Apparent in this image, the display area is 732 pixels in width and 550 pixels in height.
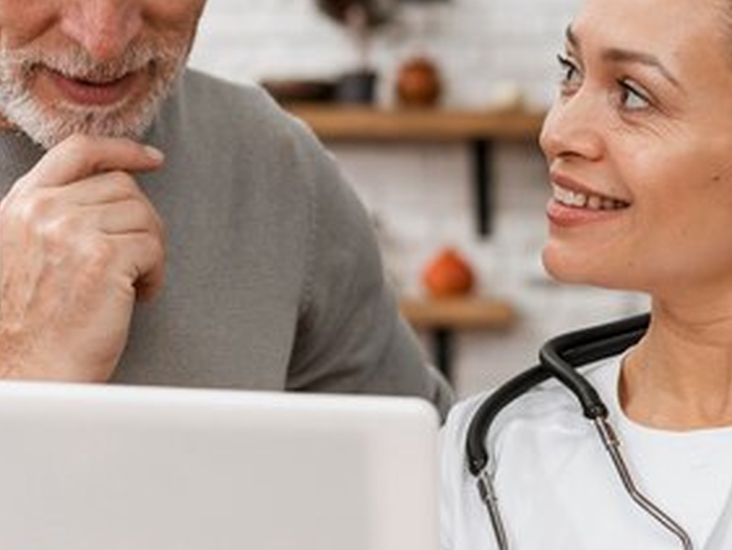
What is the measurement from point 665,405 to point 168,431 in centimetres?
59

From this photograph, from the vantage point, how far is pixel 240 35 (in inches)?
209

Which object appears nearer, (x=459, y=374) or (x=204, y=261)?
(x=204, y=261)

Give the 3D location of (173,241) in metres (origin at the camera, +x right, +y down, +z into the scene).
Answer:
(-0.17, -0.03, 1.89)

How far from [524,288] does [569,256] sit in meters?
3.68

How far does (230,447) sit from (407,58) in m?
4.09

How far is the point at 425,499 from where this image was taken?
1210 millimetres

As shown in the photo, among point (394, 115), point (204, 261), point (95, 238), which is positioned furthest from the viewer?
point (394, 115)

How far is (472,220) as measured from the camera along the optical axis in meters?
5.32

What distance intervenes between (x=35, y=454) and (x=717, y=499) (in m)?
0.57

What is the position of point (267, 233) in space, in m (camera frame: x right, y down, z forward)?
(-0.09, -0.04, 1.95)

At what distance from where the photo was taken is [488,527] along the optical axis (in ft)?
5.46

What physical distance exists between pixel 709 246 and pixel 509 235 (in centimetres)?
368

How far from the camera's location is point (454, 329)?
5.28 m

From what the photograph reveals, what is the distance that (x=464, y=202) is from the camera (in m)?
5.32

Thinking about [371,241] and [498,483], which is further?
[371,241]

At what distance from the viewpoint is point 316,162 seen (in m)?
2.05

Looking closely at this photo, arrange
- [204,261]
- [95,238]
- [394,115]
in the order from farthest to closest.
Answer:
[394,115] → [204,261] → [95,238]

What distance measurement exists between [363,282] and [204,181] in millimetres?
209

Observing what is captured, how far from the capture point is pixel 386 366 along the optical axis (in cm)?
208

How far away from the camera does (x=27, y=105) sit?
170 cm

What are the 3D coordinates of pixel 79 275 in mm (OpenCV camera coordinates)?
(-208, 0, 1568)
